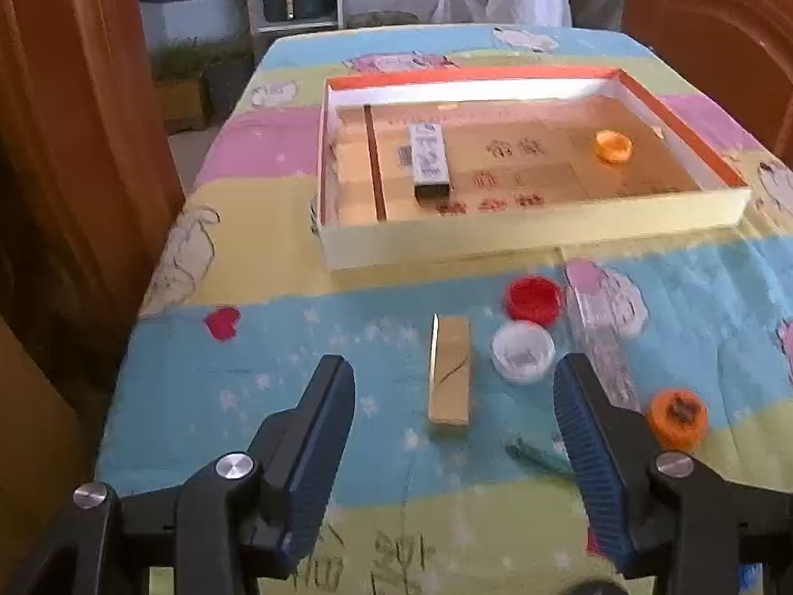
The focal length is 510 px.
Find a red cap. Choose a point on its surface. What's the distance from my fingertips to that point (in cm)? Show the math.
Where the fingertips would meet: at (456, 367), depth ~ 13.1 cm
Red cap: at (532, 297), depth ~ 27.3 cm
Forward = object depth - fingertip depth = 27.3 - 13.1 = 14.2 cm
Right of the fingertips ~ 4.1 cm
Down from the fingertips ~ -0.1 cm
Straight-line distance = sqrt(forward**2 + right**2 + down**2) = sqrt(14.2**2 + 4.1**2 + (-0.1)**2) = 14.8 cm
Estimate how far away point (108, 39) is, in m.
0.230
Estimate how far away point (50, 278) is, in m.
0.192
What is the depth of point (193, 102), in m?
1.708
